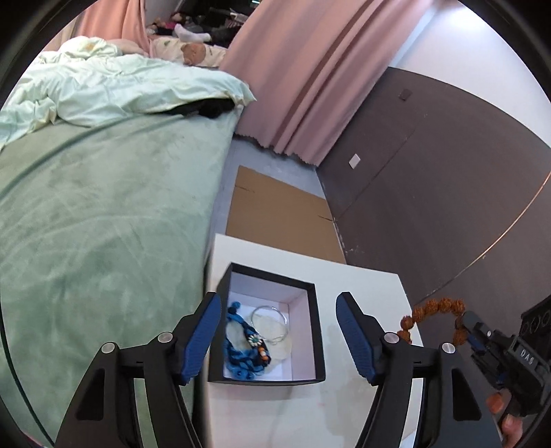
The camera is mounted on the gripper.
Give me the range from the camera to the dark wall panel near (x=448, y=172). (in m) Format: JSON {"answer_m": 0.662}
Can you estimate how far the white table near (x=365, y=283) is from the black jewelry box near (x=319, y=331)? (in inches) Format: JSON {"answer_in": 8.9}
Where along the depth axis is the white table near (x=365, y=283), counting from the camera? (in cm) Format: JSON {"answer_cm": 39.2}
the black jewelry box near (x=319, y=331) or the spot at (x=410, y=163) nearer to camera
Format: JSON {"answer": "black jewelry box near (x=319, y=331)"}
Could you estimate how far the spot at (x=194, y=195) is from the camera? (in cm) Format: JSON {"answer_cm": 33.0}
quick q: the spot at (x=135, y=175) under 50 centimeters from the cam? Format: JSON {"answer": true}
